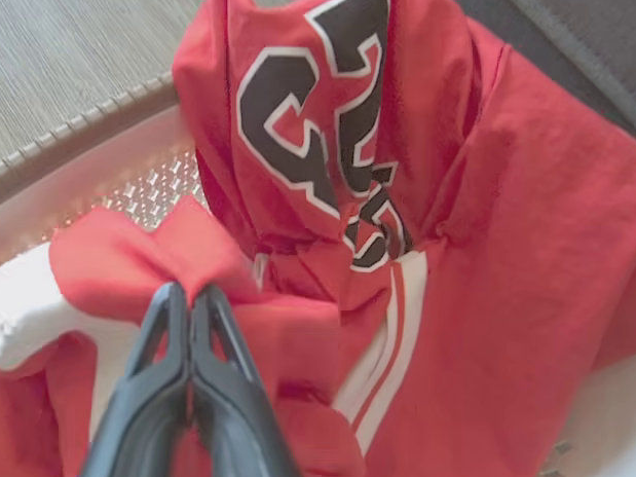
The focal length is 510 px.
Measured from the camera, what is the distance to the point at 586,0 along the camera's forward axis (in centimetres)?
28.5

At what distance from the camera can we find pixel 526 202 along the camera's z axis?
20.7 centimetres

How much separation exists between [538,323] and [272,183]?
114 mm

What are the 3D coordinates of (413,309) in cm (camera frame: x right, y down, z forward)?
(4.0, 3.1, 23.2)

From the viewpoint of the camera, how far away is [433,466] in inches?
9.30

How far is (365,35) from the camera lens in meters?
0.19

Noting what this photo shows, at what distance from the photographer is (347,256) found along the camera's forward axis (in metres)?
0.21

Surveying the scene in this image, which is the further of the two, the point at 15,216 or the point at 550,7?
the point at 550,7

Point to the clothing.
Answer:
(474, 293)

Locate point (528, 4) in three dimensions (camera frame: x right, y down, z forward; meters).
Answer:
(0.114, -0.130, 0.307)

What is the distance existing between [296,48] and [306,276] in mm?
90

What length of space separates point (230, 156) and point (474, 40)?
0.356ft

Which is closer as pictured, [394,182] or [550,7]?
[394,182]

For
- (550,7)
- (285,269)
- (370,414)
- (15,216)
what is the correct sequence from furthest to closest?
(550,7), (370,414), (285,269), (15,216)

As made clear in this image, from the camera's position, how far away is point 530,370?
216 millimetres

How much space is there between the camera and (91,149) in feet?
0.57

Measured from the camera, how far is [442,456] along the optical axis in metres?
0.24

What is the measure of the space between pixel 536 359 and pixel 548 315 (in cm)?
1.9
